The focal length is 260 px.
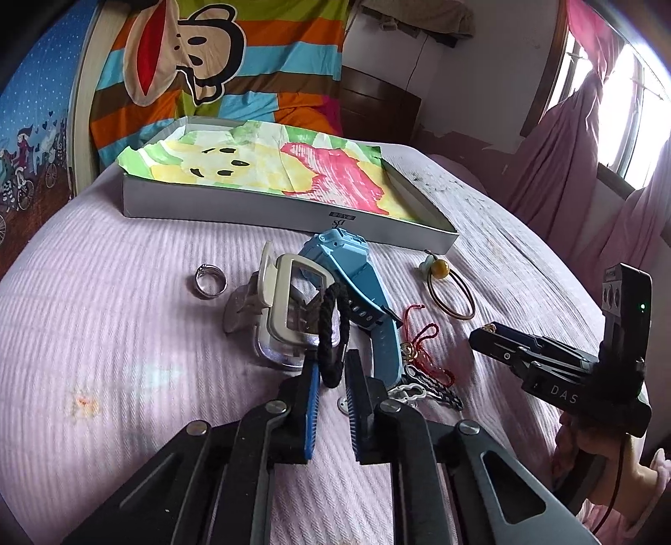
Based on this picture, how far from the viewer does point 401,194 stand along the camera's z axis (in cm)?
37.2

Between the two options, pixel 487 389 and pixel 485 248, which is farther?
pixel 485 248

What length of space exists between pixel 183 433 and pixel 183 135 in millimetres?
380

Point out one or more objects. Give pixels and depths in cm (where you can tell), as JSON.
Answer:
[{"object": "pink ribbed bed cover", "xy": [126, 336], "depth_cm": 8.9}, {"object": "blue watch", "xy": [357, 277]}, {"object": "black hair tie", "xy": [334, 336]}, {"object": "white chain clip", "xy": [409, 392]}, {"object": "black-and-white link strap", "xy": [445, 396], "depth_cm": 15.1}]

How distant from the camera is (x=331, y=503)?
0.250 feet

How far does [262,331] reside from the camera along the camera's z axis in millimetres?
121

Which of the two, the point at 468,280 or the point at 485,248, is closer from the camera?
the point at 468,280

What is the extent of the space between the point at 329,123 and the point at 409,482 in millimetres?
1432

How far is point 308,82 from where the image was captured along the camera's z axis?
1025 mm

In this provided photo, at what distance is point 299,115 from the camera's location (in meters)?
1.008

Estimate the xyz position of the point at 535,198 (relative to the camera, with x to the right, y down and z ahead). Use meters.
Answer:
(0.859, -0.394, 0.779)

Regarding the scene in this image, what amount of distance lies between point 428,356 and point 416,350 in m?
0.012

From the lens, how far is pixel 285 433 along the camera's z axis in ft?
0.228

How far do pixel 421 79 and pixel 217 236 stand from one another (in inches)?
76.17

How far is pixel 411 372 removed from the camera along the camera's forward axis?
0.156 m

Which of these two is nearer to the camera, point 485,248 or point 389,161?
point 485,248

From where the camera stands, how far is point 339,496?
79 mm

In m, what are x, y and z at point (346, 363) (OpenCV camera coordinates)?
(0.007, 0.032, 0.111)
